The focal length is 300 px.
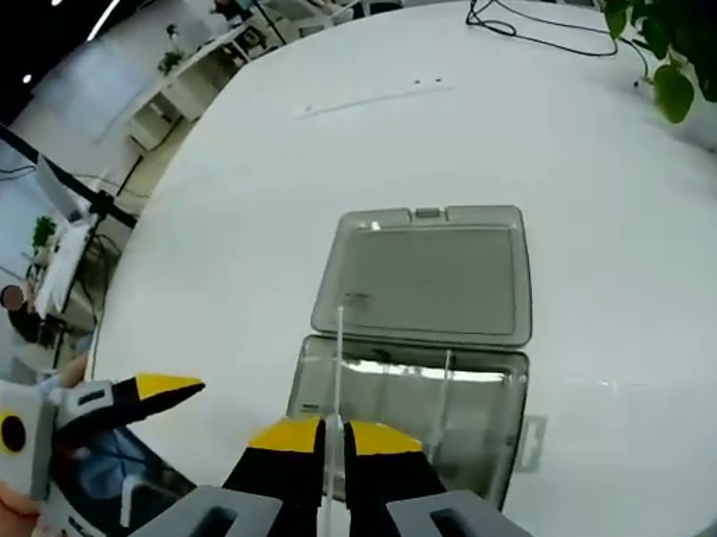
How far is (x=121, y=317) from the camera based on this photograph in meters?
0.431

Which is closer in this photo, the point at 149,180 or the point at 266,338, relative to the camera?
the point at 266,338

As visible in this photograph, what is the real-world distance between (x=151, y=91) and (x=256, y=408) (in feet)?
15.720

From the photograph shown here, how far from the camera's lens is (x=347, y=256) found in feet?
0.847

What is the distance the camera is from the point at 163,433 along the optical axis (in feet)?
0.904

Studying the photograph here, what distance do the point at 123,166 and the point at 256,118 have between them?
184.09 inches

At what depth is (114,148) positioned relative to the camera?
313.4 cm

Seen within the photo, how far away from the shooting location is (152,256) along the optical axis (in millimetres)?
467

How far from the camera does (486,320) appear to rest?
190mm

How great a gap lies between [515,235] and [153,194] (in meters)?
0.792

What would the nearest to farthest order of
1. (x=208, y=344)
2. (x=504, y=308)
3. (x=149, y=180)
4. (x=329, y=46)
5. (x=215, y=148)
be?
(x=504, y=308)
(x=208, y=344)
(x=215, y=148)
(x=329, y=46)
(x=149, y=180)

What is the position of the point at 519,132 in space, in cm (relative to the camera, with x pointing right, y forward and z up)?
(19.1, 28.1, 16.1)

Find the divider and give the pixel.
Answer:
(339, 366)

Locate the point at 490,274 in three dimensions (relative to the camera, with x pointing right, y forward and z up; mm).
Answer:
(101, 208, -3)

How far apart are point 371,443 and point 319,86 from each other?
0.600 meters

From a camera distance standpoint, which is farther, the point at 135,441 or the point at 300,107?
the point at 135,441

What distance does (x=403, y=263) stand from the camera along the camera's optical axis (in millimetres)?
240

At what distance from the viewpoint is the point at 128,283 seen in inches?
18.58
